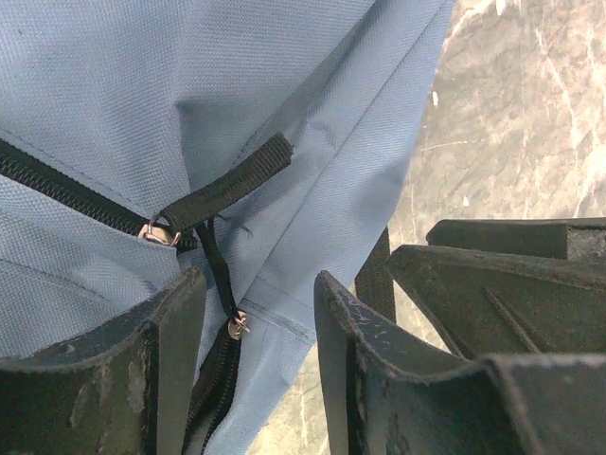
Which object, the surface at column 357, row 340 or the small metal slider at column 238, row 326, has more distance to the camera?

The small metal slider at column 238, row 326 is more distant.

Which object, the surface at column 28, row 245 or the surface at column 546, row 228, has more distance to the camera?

The surface at column 546, row 228 is more distant.

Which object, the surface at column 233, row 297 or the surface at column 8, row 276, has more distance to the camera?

The surface at column 233, row 297 is more distant.

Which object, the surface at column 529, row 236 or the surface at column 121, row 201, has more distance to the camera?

The surface at column 529, row 236 is more distant.

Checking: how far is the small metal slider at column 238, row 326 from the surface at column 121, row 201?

Somewhere around 2.9 in.

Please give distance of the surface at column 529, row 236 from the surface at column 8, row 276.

Straight line: 7.4 in.

